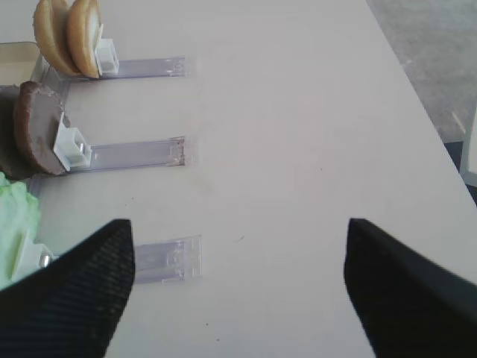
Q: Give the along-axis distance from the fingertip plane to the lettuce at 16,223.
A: 0.148m.
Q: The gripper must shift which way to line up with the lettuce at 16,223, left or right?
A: Left.
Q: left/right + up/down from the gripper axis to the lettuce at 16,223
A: 0.174m left and 0.079m down.
